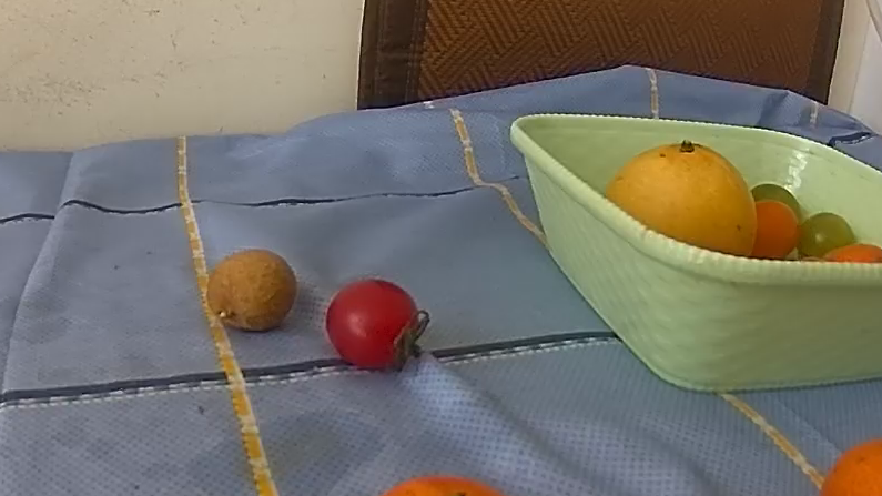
Would turning the camera to the right make the brown longan drift toward the edge of the frame?
=> Yes
The pale green basket @ (761, 327) lands on which side, right or left, if the image is flipped side-to-side?
=> Left
Pushing the brown longan from its left side in the image, would it travel toward the middle or the edge of the photo?
=> The middle
